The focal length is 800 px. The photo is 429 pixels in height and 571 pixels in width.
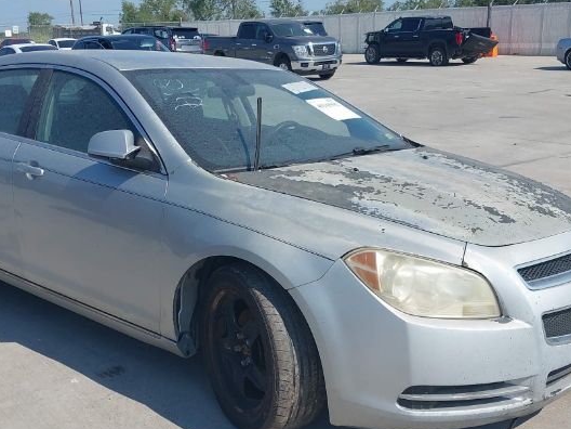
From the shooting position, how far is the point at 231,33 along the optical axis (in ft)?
181

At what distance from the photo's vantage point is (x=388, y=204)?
11.3 ft

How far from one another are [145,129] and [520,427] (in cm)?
225

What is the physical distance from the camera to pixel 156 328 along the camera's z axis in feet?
12.6

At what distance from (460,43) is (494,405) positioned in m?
29.2

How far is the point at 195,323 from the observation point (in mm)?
3802

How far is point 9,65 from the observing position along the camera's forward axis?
502cm

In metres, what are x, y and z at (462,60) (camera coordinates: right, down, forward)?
(7.35, -6.41, 33.55)

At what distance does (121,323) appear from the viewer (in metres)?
4.04

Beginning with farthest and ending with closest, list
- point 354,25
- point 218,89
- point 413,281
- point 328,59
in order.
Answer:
point 354,25
point 328,59
point 218,89
point 413,281

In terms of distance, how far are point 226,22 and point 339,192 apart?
5491 cm

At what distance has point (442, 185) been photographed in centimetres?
379

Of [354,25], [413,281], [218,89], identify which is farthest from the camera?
[354,25]

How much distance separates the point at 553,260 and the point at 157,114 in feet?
6.51

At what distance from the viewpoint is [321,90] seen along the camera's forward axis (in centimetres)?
494

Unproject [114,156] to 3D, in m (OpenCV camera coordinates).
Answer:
(-0.82, -0.28, 3.78)

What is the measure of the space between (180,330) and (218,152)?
34.8 inches

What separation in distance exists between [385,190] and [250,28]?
2379 centimetres

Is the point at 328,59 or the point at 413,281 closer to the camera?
the point at 413,281

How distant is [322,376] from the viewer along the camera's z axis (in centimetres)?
326

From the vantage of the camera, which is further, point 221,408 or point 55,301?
point 55,301

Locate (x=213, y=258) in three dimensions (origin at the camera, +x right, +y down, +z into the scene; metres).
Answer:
(-0.33, 0.20, 3.59)

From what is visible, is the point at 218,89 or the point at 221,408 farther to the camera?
the point at 218,89
